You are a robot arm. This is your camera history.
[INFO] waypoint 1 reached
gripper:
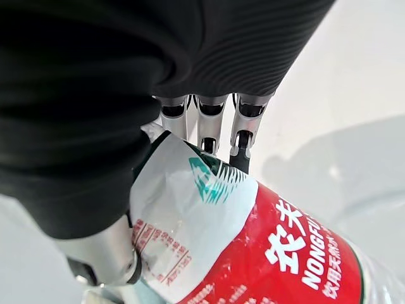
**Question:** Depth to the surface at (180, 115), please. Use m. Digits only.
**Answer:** 0.119

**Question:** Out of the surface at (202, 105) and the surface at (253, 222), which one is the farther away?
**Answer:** surface at (202, 105)

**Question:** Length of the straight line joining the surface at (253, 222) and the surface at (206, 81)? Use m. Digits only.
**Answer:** 0.059

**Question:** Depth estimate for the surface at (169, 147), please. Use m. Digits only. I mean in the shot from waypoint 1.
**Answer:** 0.086

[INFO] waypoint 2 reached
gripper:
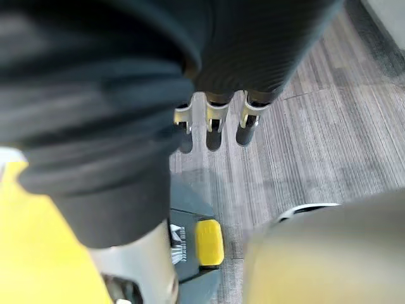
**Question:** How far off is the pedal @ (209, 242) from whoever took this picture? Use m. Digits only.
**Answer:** 0.504

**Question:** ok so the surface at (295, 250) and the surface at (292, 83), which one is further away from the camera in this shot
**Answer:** surface at (292, 83)

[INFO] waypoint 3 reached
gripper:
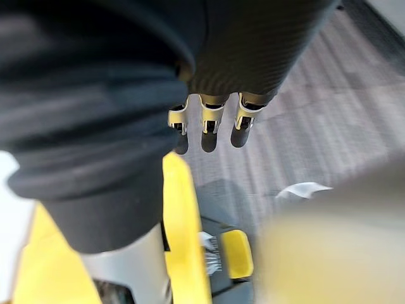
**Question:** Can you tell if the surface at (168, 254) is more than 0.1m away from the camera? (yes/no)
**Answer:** yes

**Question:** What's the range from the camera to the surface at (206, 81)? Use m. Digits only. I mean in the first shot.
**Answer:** 0.068

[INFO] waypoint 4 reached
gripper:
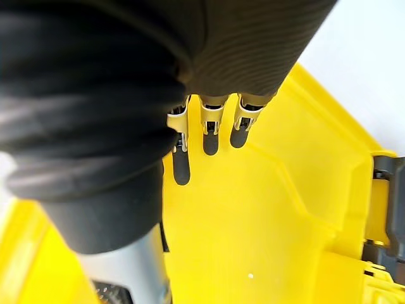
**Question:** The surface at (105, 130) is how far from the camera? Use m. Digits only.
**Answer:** 0.044

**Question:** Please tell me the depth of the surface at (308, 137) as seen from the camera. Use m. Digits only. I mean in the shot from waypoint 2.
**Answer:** 0.558

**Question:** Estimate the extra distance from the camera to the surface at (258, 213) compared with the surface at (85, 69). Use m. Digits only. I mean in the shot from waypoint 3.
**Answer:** 0.524

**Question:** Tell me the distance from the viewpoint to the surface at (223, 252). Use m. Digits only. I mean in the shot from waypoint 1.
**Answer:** 0.078

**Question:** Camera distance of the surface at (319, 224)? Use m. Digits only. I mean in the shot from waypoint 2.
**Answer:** 0.135

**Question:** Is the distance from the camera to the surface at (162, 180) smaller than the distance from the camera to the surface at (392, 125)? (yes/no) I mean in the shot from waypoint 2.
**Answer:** yes

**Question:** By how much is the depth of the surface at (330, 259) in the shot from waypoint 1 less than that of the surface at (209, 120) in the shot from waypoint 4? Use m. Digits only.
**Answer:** 0.056

